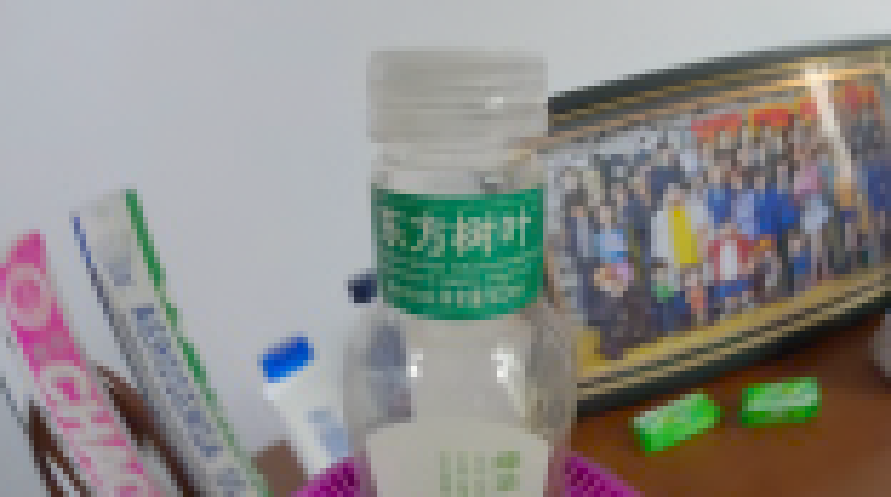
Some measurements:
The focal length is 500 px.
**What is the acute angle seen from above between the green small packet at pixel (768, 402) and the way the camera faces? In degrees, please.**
55°.

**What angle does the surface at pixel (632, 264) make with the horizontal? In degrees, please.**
79°.

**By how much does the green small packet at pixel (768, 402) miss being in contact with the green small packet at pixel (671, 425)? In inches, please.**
1.2 inches.

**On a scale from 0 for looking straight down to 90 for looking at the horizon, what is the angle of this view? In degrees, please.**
78°.

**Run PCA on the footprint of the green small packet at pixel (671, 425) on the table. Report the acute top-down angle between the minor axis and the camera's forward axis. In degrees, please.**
2°.

